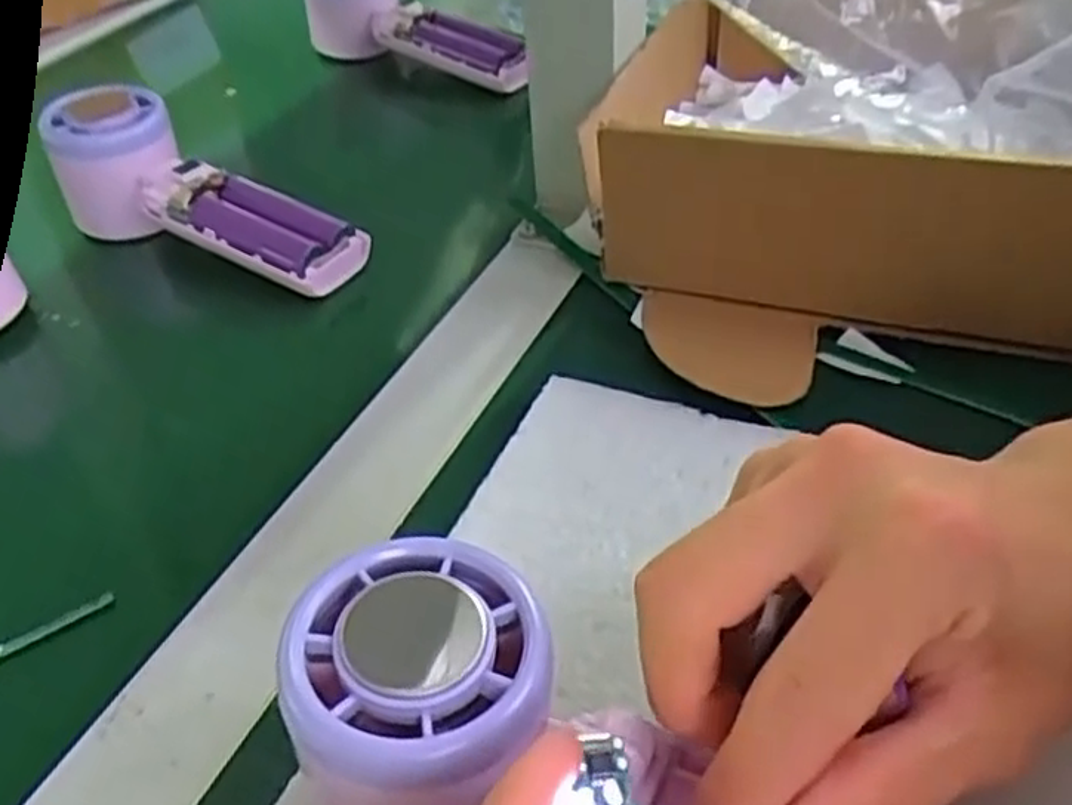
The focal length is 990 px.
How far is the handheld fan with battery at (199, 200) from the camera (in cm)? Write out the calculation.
Edge pixels: (41, 109), (325, 296)
Physical span ≈ 15.5 cm
Span in the image = √((325 − 41)² + (296 − 109)²) = 340 px
Depth = focal length × physical span / span in the image = 990 × 15.5 / 340 = 45.1 cm
